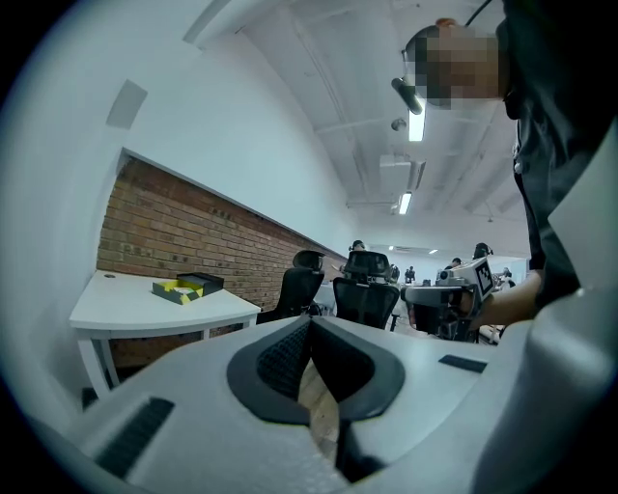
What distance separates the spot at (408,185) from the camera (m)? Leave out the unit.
2.548
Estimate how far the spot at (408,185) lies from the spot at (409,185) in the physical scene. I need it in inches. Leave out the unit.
0.9
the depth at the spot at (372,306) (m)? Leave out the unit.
1.024
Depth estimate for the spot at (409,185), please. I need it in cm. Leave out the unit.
254.3
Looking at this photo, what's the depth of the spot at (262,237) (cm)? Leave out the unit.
154.2
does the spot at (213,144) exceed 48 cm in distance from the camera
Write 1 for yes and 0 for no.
1
